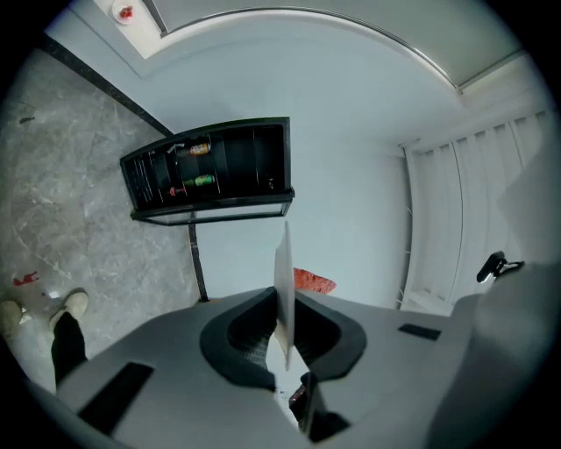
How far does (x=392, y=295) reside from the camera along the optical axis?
126.3 centimetres

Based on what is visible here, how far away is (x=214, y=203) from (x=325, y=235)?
1.037 m

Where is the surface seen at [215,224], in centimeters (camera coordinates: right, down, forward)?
(-64.8, 0.6, 127.2)

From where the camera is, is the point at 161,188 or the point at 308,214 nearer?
the point at 161,188

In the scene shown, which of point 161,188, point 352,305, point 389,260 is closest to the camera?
point 352,305

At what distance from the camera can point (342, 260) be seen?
49.77 inches

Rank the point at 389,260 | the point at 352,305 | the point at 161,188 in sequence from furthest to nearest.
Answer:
the point at 389,260
the point at 161,188
the point at 352,305

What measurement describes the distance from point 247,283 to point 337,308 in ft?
4.601

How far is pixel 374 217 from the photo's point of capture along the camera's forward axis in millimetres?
1246

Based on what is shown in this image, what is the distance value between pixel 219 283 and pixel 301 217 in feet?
3.670

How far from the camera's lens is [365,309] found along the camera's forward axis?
0.061 m

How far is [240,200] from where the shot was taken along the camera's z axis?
24.93 inches

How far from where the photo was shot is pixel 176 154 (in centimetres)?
65.2

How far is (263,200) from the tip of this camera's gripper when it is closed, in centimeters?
56.2

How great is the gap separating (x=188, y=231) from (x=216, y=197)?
0.967 metres

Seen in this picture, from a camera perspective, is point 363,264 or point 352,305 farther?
point 363,264

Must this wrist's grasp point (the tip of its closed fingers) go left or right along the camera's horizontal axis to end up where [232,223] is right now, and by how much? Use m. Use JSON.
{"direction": "left", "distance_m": 0.466}

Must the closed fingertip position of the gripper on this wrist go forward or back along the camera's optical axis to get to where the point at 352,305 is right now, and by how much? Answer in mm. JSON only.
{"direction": "back", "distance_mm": 42}

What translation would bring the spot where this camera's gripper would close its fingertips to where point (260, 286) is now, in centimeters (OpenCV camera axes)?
(-19.6, 60.1, 118.3)

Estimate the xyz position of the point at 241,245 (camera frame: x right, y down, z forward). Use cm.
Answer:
(-37.3, 22.5, 128.4)

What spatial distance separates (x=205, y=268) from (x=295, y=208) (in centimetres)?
115.4

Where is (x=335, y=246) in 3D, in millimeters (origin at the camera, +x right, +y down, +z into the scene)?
(569, 236, 1264)

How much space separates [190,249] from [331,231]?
4.977 feet

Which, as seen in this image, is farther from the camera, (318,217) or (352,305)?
(318,217)

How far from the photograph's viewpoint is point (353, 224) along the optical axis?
4.120 feet

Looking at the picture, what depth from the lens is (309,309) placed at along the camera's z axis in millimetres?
74

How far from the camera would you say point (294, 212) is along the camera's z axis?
4.156ft
